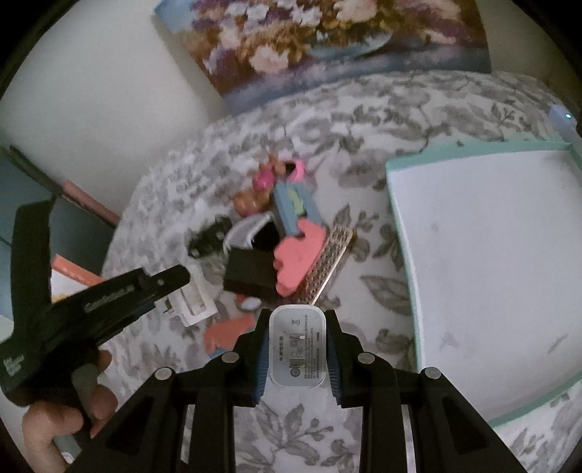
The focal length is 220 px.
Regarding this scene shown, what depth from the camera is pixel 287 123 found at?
1.094ft

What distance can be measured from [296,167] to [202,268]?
181mm

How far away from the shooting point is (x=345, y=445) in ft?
0.44

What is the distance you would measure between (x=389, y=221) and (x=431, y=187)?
5.7 centimetres

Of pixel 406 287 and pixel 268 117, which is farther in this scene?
pixel 268 117

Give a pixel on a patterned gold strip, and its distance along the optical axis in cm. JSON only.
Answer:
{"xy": [329, 262], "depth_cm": 19.2}

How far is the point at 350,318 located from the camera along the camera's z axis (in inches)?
7.06

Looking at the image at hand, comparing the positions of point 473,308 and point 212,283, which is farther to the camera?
point 212,283

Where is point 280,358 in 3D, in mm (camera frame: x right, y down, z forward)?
(-7, 47, 96)

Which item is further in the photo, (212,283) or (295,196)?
(212,283)

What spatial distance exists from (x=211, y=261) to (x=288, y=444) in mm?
236

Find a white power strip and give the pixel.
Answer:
(561, 121)

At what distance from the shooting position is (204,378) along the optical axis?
2.45 inches

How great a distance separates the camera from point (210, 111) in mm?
510

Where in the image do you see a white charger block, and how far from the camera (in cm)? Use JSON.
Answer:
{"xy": [297, 351], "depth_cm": 9.6}

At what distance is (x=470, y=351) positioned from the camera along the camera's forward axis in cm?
12.0

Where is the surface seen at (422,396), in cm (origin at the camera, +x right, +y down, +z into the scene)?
(4.2, 4.7, 5.5)

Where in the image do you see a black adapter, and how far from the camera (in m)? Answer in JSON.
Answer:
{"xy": [251, 273], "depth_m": 0.195}

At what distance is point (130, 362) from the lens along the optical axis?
303mm

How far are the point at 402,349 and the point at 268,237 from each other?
165 mm

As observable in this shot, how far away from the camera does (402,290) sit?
168 mm

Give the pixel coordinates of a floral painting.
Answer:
[327, 39]

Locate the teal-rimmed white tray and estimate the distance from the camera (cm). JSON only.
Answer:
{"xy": [400, 233], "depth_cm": 16.7}
